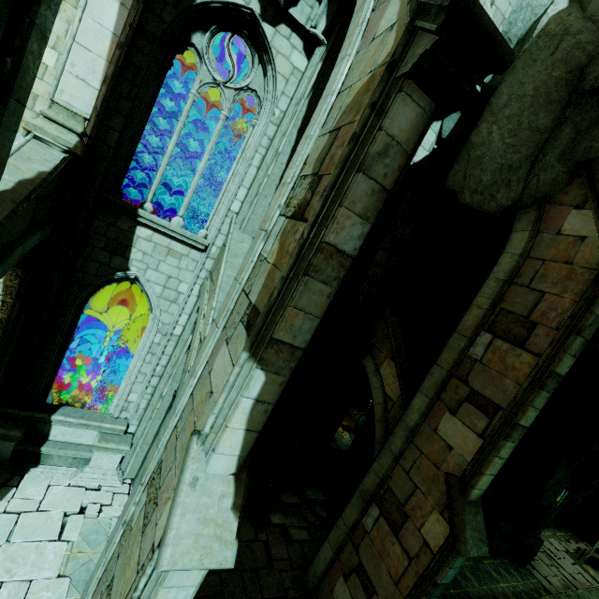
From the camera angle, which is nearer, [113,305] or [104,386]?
[104,386]

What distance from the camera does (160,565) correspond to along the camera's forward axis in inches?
130

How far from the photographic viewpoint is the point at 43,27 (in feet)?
11.3

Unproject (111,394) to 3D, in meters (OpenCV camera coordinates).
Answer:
(-8.27, 4.19, 13.20)

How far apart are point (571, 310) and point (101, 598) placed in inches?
405

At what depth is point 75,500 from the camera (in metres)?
8.02

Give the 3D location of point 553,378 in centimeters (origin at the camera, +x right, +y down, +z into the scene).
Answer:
(512, 159, 603)

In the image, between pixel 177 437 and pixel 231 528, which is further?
pixel 177 437

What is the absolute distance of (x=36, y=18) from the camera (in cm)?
329

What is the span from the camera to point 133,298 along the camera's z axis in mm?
15828

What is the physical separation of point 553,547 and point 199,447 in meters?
25.2

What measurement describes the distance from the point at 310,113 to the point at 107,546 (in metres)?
10.8

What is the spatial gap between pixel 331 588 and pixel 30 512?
26.3 ft

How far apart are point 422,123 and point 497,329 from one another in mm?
5635

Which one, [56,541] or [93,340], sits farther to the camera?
[93,340]

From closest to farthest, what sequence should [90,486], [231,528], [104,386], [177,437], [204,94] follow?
[231,528]
[177,437]
[90,486]
[204,94]
[104,386]

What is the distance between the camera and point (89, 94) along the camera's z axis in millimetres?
6188

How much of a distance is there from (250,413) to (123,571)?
3.81 meters

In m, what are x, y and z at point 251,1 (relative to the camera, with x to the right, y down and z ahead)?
(-1.11, -6.86, 6.89)

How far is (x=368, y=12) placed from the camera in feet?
14.9

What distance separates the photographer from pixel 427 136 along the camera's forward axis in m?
9.16

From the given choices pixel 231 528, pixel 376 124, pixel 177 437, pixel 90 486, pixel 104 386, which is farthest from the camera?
pixel 104 386

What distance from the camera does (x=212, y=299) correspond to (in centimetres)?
679
